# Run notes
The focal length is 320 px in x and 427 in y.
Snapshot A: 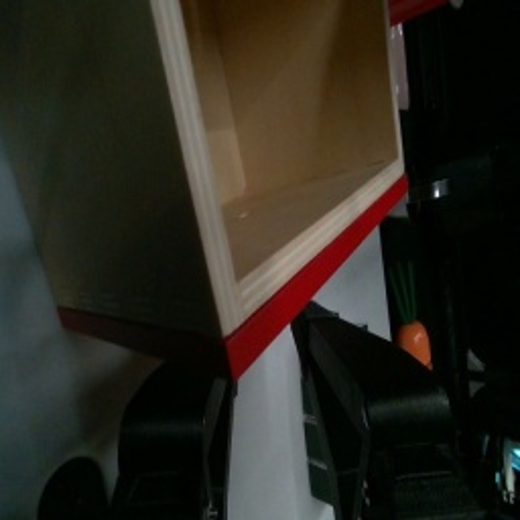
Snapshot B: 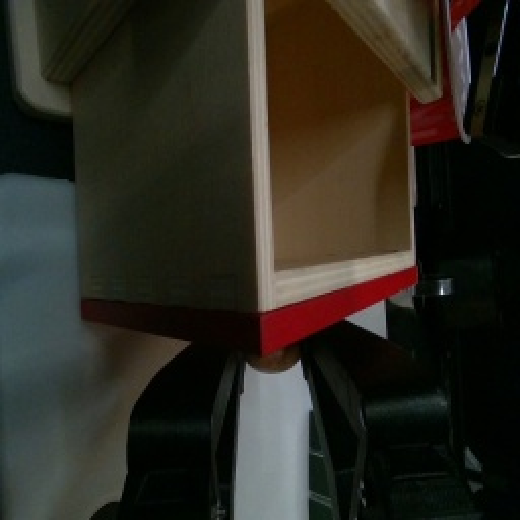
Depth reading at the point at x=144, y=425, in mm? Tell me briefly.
Somewhere near 70mm.
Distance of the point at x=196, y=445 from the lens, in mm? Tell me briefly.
69mm from the camera.
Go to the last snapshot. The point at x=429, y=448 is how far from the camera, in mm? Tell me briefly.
It's 72mm away.
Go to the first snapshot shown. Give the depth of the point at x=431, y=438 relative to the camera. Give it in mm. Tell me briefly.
It's about 72mm away.
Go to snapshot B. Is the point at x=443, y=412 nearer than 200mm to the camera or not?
yep
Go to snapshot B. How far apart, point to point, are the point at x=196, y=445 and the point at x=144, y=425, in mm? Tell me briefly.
12mm
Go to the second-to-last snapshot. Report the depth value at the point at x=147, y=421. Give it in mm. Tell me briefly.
The camera is 71mm from the point at x=147, y=421.
